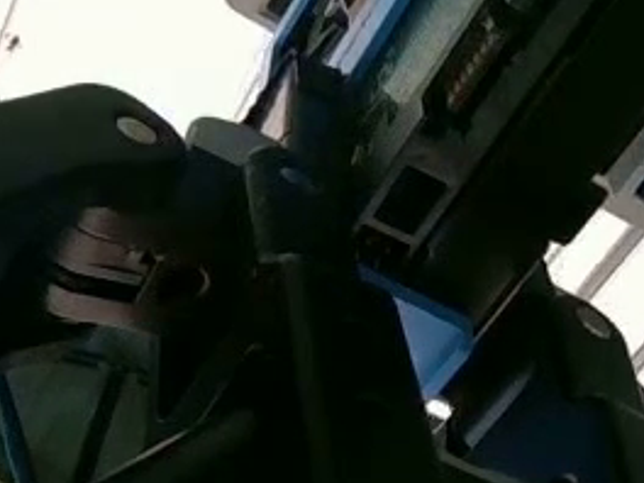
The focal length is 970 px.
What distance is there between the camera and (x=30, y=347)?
105 mm

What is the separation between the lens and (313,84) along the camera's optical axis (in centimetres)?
14.8

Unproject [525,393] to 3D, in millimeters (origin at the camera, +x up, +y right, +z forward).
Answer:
(-19, 26, 122)

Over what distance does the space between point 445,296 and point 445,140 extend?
21 millimetres

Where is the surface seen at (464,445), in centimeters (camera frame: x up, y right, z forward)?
(-2.7, 1.9, 13.0)

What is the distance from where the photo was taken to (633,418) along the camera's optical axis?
105 millimetres

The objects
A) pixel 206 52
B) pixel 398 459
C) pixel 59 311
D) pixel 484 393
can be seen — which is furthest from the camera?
pixel 206 52

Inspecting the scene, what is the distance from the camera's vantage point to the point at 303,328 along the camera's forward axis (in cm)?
9.2

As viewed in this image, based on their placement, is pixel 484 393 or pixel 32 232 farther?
pixel 484 393

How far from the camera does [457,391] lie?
0.135m

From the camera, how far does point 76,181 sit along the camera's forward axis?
3.96 inches

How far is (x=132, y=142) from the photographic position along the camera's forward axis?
0.109 meters

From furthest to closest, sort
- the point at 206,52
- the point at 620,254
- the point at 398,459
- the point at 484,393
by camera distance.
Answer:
the point at 620,254
the point at 206,52
the point at 484,393
the point at 398,459

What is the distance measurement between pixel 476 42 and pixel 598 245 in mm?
277

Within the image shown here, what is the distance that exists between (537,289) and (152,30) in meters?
0.239

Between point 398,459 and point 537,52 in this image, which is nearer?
point 398,459

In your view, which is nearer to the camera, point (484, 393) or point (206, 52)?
point (484, 393)

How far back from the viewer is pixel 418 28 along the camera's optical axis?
0.133 meters

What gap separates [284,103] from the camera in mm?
146

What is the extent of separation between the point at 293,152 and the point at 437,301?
2.7 centimetres

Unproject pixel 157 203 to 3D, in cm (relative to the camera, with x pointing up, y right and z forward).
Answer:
(0.4, -1.8, 10.9)

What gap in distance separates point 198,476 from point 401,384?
22 mm
